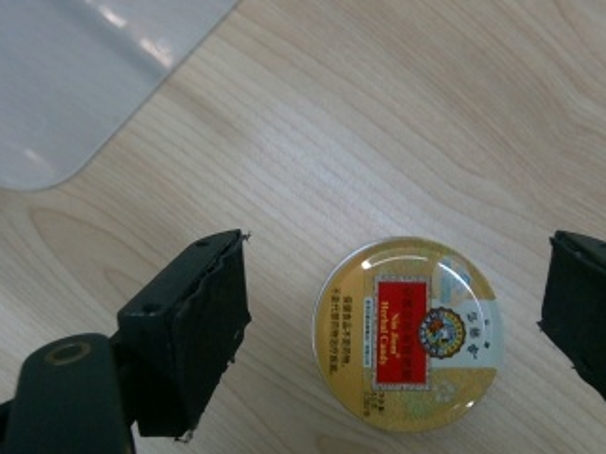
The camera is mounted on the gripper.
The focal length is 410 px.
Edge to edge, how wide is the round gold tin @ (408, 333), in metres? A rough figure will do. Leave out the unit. 0.07
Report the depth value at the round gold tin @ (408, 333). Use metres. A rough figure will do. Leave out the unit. 0.15
